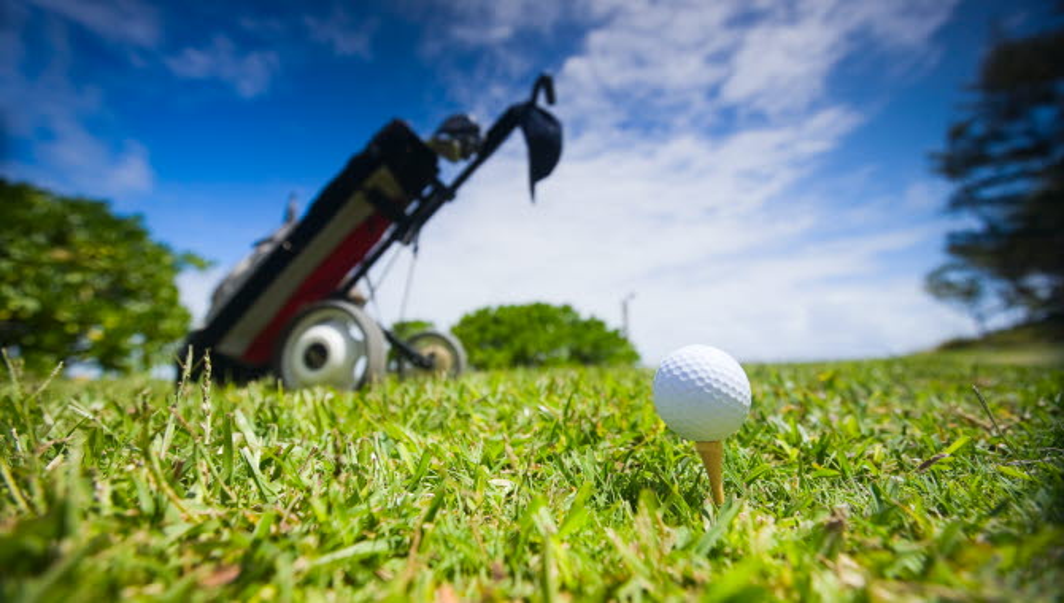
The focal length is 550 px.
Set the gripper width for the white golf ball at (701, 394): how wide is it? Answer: 4.1 centimeters
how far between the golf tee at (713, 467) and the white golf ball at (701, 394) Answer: 3.1 centimeters
